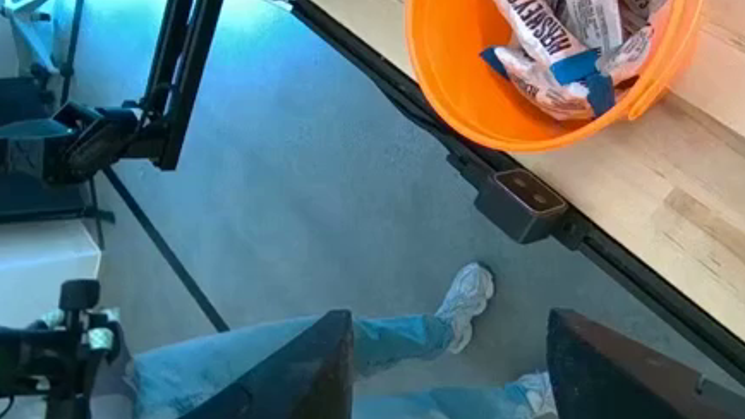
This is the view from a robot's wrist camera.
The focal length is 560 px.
Looking down the gripper's axis, the fingertips are behind the orange basket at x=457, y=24 by 265 mm.
In tool coordinates, the vertical delta from the gripper's pointing axis to the orange basket is 58 mm up.
